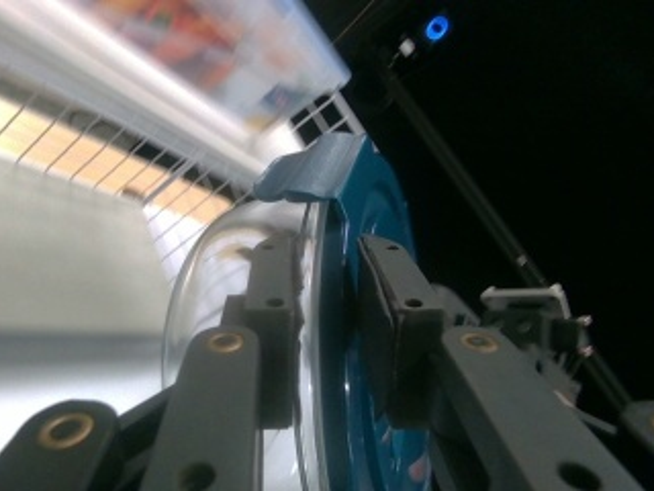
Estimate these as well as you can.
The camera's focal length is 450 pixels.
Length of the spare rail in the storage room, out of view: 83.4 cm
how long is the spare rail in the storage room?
The spare rail is 83.4 cm long.
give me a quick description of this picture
A wrist-camera view of dark gripper fingers closed around the edge of a clear container with a blue lid, with a white wire rack and a blurry bin behind it.
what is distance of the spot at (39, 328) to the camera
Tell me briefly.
Roughly 28.5 cm.
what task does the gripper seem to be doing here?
Gripping a lidded clear container
